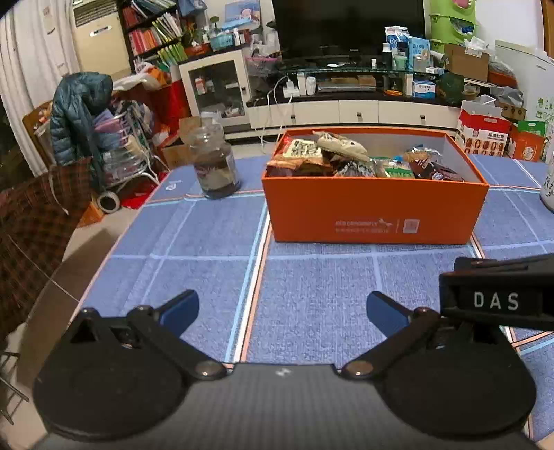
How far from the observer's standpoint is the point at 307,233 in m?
0.348

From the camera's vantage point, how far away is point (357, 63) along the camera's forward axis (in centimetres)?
137.5

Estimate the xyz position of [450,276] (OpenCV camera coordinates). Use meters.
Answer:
(0.069, 0.020, 0.092)

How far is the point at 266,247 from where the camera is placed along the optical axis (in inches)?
14.47

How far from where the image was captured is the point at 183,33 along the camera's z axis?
1.427 metres

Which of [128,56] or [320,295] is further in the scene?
[128,56]

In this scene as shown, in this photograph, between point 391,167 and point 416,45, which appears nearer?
point 391,167

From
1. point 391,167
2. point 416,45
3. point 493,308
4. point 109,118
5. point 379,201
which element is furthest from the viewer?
point 416,45

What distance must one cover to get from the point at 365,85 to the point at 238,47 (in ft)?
2.783

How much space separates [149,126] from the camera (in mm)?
1312

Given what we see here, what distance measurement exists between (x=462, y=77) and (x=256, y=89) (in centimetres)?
133.8

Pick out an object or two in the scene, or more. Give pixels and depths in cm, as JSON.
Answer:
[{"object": "blue checked tablecloth", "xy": [208, 242], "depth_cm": 39.3}, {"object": "orange box", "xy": [374, 215], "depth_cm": 30.5}]

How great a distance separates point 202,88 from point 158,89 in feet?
1.091

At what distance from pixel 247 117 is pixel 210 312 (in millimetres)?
1599

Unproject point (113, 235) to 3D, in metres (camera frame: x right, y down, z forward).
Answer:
(-0.924, 0.030, 1.165)

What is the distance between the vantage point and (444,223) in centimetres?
29.2

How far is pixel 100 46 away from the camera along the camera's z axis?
4.366ft

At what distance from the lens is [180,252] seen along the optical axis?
1.263 feet
